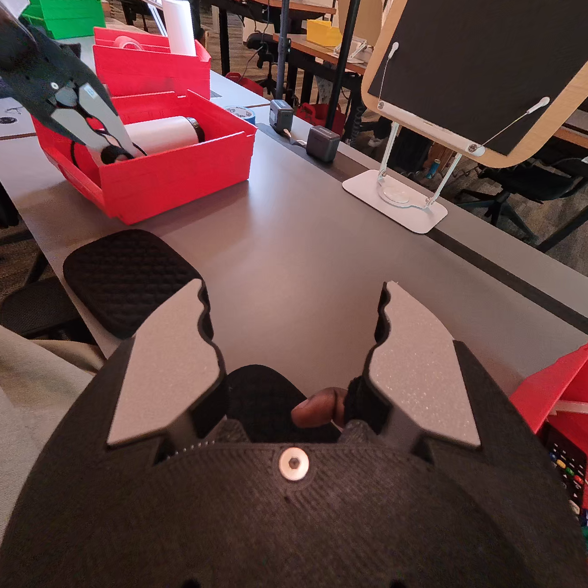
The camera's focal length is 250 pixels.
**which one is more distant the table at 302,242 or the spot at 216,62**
The spot at 216,62.

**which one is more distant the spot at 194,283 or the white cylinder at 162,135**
The white cylinder at 162,135.

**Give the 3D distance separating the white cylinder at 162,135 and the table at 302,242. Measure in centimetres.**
About 33.7 centimetres.

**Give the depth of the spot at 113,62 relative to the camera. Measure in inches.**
About 24.6 inches.

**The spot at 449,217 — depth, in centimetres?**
About 57.8 centimetres.

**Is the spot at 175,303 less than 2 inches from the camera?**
No.

